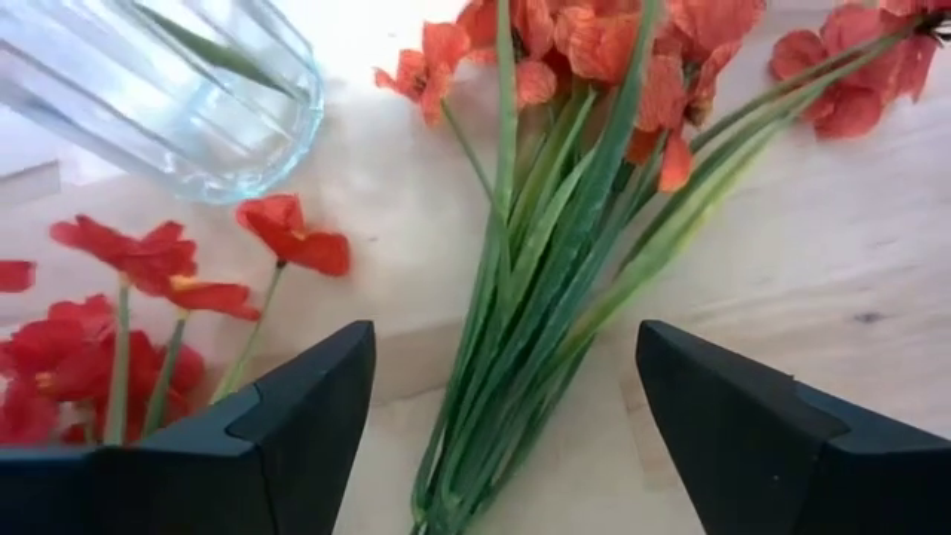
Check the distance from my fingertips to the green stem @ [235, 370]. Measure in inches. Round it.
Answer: Approximately 4 in
